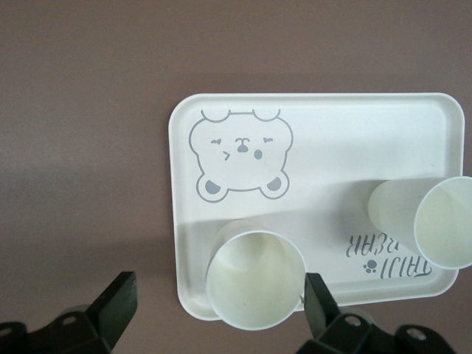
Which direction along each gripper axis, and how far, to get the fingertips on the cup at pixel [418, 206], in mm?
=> You'd move 152 mm to the right, 36 mm up and 62 mm forward.
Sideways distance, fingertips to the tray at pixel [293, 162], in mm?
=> It comes to 67 mm to the right.
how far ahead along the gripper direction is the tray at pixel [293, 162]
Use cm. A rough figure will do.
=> 13 cm forward.
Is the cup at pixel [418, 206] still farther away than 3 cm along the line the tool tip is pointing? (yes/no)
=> yes
